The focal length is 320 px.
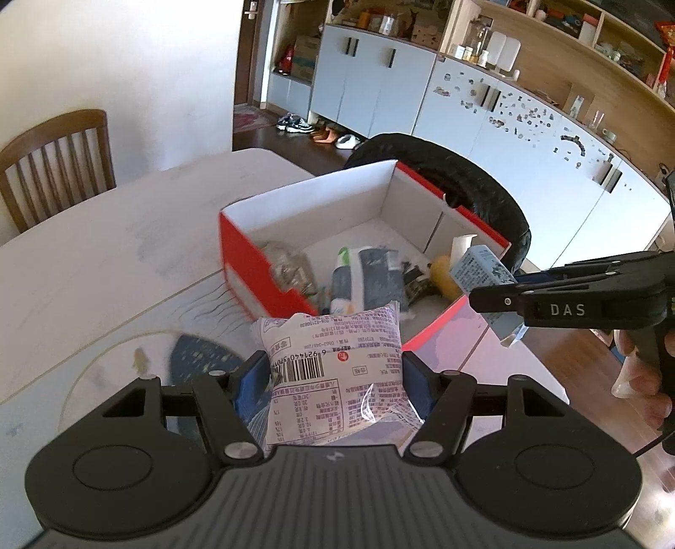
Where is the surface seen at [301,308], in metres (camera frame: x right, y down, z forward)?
(-0.026, 0.021, 0.243)

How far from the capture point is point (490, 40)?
1395mm

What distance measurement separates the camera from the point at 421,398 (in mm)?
106

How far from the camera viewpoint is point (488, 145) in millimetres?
1581

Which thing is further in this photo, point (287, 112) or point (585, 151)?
point (287, 112)

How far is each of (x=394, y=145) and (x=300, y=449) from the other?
0.799 m

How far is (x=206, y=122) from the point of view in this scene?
43.74 inches

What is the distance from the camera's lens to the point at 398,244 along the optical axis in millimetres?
479

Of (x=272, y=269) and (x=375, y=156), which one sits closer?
(x=272, y=269)

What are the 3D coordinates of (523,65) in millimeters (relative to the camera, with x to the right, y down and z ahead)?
(1178, -1352, 1357)

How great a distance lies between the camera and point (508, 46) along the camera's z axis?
1348mm

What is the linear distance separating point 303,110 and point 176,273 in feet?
8.534

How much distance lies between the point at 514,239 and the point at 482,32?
1.796m

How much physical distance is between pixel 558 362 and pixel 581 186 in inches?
38.32

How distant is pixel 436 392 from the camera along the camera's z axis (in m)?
0.097

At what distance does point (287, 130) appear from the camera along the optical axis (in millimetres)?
2442

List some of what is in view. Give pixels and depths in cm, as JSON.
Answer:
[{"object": "purple-and-white snack packet", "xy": [338, 371], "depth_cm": 12.6}, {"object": "red cardboard box", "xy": [257, 270], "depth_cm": 27.7}, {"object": "pale round table", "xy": [106, 236], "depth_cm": 37.7}, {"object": "carton", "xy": [481, 270], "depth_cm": 21.0}, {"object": "blue fish-pattern mat", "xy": [198, 359], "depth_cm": 29.9}]

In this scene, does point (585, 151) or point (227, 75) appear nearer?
point (227, 75)
